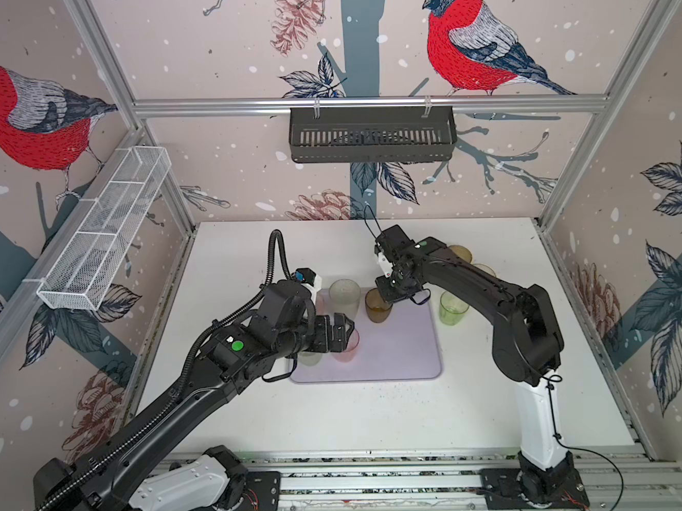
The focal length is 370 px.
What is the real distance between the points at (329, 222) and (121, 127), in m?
0.640
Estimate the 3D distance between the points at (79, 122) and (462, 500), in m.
1.109
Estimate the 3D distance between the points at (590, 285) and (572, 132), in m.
0.426
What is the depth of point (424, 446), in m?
0.810
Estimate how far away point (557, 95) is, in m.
0.947
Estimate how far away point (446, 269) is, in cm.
65.0
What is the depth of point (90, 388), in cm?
81.3
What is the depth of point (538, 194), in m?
1.190
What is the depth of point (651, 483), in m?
0.763
